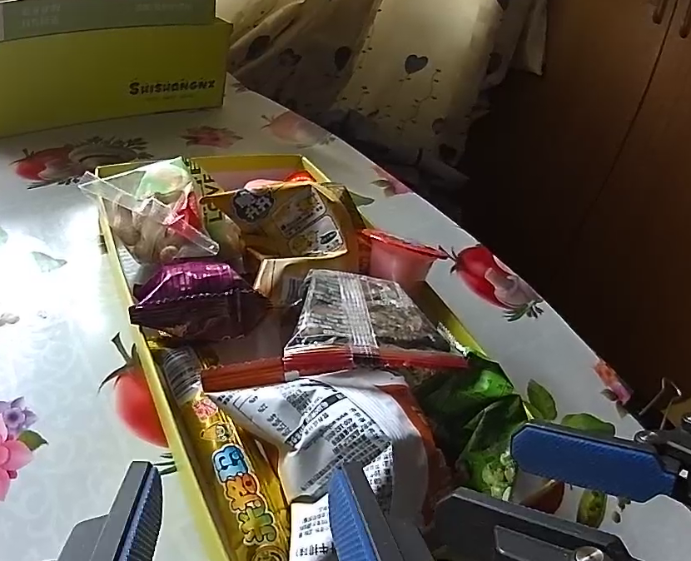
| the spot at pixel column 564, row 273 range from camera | 979mm |
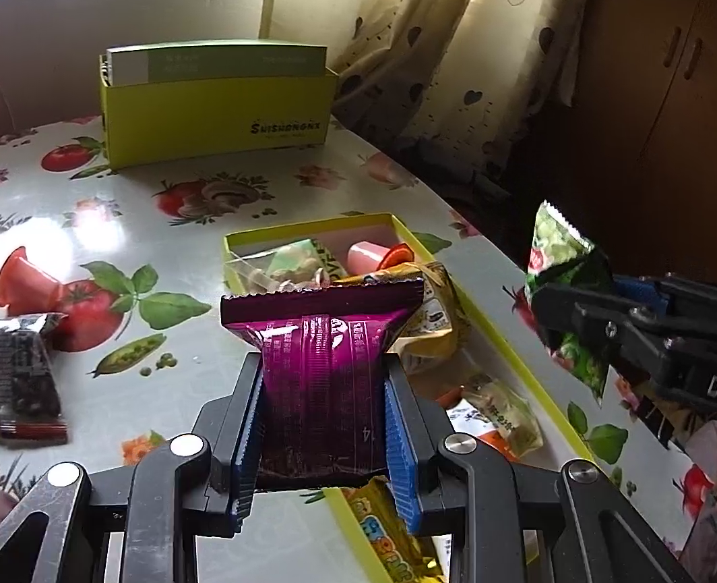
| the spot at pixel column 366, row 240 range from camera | 350mm |
